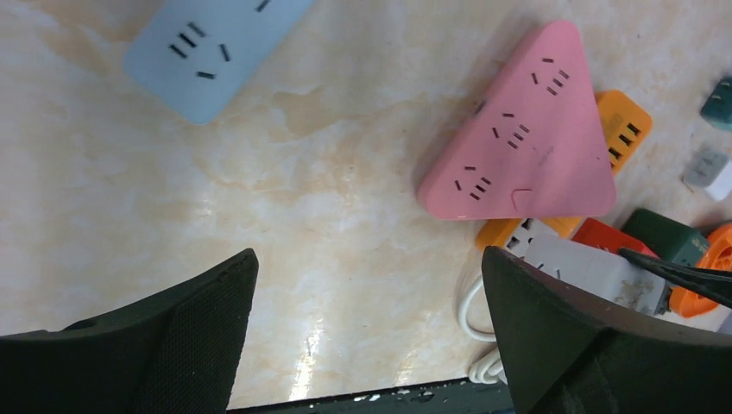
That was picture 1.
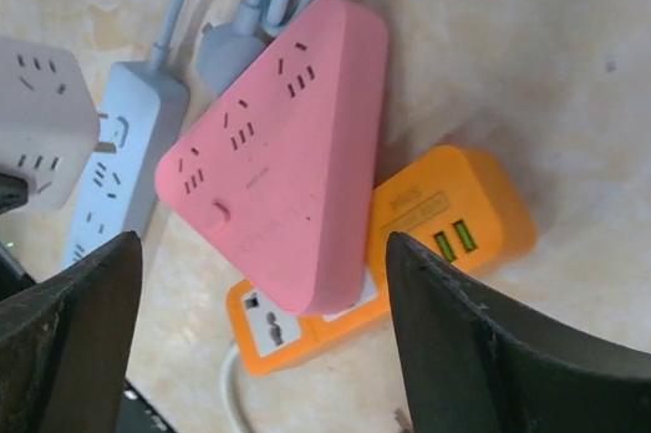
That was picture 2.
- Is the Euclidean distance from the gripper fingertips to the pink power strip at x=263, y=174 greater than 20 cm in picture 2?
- nope
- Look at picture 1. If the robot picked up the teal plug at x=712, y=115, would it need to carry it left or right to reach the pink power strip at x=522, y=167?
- left
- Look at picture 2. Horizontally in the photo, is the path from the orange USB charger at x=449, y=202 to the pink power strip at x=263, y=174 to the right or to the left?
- left
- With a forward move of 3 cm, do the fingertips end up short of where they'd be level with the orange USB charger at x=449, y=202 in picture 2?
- yep
